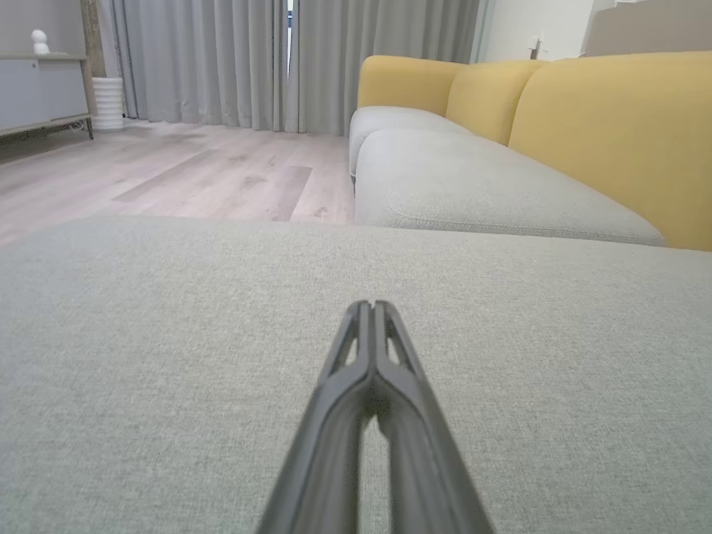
Question: What's the camera depth reading for the spot at (224, 405)? [centimeters] Round it.
Answer: From the lens, the spot at (224, 405) is about 22 cm away.

Question: What's the camera depth reading for the spot at (258, 212)? [centimeters] Round it.
Answer: From the lens, the spot at (258, 212) is about 162 cm away.

Question: What's the camera depth reading for the spot at (389, 18)? [centimeters] Round it.
Answer: From the lens, the spot at (389, 18) is about 325 cm away.

Question: What's the camera depth reading for the spot at (456, 91)? [centimeters] Round it.
Answer: From the lens, the spot at (456, 91) is about 249 cm away.

Question: What's the camera depth reading for the spot at (334, 154)? [centimeters] Round it.
Answer: From the lens, the spot at (334, 154) is about 281 cm away.

Question: What's the camera depth reading for the spot at (33, 271)? [centimeters] Round it.
Answer: From the lens, the spot at (33, 271) is about 34 cm away.

Question: quick q: the spot at (648, 415) under 18 cm from the cam?
Answer: no

